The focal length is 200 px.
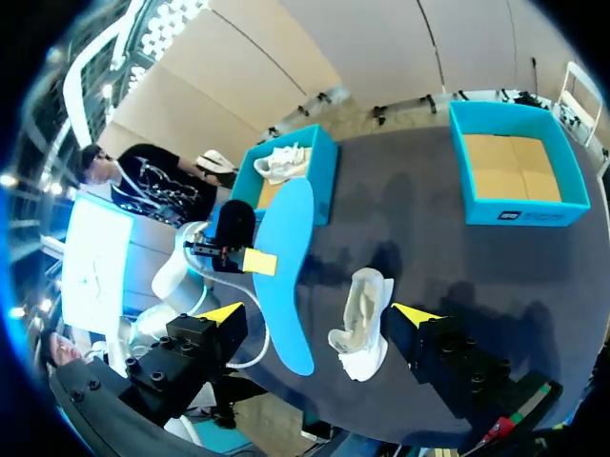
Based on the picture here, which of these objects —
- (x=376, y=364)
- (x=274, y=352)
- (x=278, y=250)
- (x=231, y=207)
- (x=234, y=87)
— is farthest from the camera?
(x=234, y=87)

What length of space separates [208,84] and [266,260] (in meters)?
2.373

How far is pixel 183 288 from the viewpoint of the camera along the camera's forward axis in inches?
12.93

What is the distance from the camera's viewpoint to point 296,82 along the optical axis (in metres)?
1.774

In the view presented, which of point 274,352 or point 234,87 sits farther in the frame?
point 234,87

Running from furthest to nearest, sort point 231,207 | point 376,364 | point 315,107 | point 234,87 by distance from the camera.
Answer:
point 315,107 > point 234,87 > point 376,364 > point 231,207

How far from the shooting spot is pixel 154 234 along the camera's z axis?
4.629ft

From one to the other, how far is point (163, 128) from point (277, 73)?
51.57 inches

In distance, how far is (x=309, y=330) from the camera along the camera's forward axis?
1.824 feet

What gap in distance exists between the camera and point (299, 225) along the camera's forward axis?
0.213 meters

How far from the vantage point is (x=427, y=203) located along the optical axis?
18.63 inches

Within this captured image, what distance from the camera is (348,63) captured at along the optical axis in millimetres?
1052

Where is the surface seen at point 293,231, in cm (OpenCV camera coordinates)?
(-2.7, -0.3, 21.4)

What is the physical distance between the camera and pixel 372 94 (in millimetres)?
1352

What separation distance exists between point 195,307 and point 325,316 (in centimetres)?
35.1

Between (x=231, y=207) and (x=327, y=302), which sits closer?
(x=231, y=207)

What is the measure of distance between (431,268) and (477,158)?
1.135 ft

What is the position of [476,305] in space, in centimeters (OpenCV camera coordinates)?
(36.8, 16.6, 34.1)

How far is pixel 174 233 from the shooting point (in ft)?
5.236

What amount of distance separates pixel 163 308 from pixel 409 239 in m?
0.658

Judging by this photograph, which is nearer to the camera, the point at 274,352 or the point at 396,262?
the point at 396,262

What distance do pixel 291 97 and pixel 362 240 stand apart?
7.273 ft

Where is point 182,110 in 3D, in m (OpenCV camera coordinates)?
(-1.388, -1.259, 1.404)
